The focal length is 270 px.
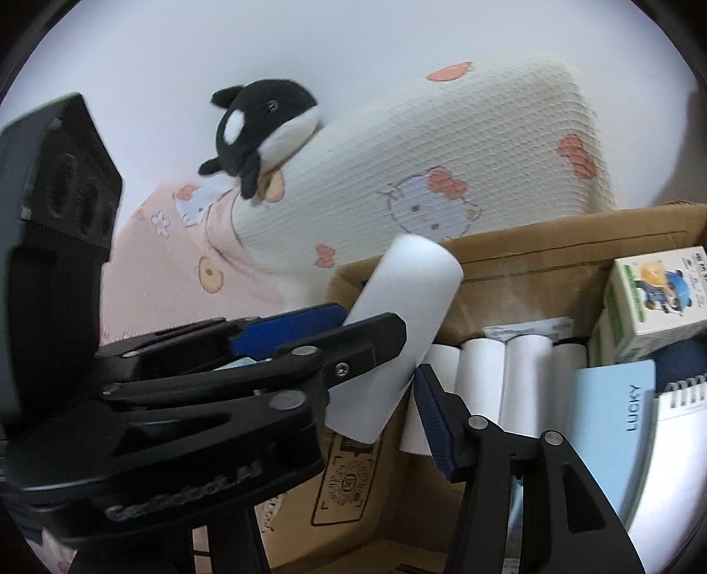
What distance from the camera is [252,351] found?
0.118 m

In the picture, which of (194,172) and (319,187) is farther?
(194,172)

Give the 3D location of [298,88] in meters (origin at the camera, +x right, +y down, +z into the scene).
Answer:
(-0.068, -0.249, 0.247)

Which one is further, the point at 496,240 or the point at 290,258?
the point at 290,258

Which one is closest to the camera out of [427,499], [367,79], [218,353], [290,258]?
[218,353]

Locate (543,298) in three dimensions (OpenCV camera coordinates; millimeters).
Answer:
(129, 0, 154)

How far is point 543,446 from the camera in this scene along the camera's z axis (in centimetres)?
5.7

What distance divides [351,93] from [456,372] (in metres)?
0.370

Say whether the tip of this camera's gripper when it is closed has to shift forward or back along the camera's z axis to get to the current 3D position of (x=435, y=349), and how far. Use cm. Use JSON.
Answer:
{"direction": "forward", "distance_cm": 10.5}

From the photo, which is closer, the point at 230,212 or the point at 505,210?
the point at 505,210

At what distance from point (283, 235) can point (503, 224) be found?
31.6 centimetres

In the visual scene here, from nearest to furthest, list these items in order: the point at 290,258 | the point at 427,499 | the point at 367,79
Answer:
1. the point at 427,499
2. the point at 367,79
3. the point at 290,258

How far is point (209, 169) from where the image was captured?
1.175 feet

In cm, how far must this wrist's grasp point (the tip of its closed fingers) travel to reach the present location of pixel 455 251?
9.1

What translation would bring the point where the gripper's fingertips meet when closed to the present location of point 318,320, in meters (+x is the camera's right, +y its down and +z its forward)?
(-0.020, -0.025, 0.007)

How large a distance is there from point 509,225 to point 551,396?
0.225 meters

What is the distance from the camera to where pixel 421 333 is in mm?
125

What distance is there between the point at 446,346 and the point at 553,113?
0.255m

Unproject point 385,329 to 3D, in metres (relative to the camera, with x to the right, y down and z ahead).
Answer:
(0.012, 0.012, 0.105)

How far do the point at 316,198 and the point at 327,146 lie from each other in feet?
0.231

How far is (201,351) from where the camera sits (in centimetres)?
10.2

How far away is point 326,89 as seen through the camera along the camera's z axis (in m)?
0.297

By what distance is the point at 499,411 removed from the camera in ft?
0.579

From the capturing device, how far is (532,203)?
0.848ft

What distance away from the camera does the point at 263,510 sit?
0.126 m

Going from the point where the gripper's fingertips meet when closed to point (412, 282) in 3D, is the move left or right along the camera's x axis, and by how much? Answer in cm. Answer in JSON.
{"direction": "right", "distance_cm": 2.6}
